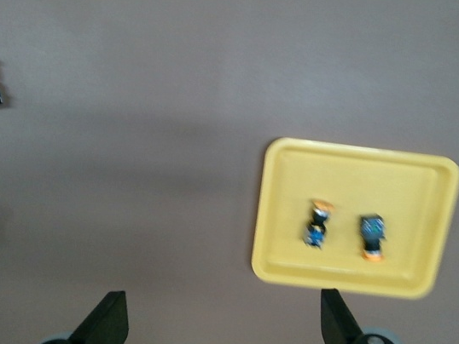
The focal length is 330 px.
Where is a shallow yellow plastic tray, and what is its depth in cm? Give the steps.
Location: (411, 189)
Opposite edges: (259, 207), (447, 230)
Apparent size = √((447 − 259)² + (230 − 207)²) = 189 px
Real size ≈ 33.4 cm
Depth = focal length × real size ÷ apparent size = 330 × 33.4 ÷ 189 = 58.3 cm
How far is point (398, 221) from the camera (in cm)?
60.3
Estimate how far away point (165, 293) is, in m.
0.64
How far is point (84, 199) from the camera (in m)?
0.60
